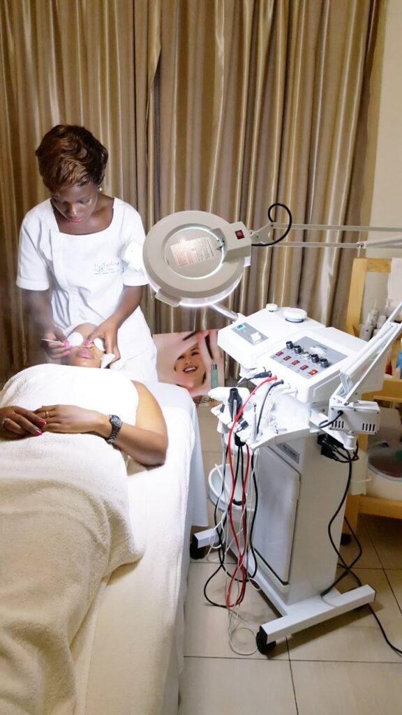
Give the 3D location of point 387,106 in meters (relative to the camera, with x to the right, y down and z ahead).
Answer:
(0.89, -1.19, 2.40)

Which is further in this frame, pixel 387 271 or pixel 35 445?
pixel 387 271

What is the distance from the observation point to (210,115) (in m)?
2.46

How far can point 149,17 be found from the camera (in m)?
2.27

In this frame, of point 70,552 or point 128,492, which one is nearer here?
point 70,552

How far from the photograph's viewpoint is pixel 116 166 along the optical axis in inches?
97.9

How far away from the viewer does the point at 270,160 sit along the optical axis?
2500 millimetres

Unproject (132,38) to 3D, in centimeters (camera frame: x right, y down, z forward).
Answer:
(-31, -145, 230)

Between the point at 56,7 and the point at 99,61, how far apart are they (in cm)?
28

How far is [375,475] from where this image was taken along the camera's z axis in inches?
69.0

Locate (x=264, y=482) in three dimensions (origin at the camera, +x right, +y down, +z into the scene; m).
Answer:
(0.19, 0.37, 1.47)

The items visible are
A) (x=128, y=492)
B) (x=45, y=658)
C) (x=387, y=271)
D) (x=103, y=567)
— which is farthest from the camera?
(x=387, y=271)

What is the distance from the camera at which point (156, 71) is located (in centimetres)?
237

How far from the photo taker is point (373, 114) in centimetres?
242

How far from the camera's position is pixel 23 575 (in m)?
0.83

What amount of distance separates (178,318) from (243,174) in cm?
83

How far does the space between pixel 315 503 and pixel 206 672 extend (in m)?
0.55

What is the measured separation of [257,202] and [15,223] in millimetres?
1253

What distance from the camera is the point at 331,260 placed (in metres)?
2.63

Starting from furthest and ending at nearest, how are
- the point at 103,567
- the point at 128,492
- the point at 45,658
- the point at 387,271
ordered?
1. the point at 387,271
2. the point at 128,492
3. the point at 103,567
4. the point at 45,658

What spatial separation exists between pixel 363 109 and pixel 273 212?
0.62 metres

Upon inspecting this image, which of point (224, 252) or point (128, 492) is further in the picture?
point (128, 492)

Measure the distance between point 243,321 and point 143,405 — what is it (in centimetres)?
39
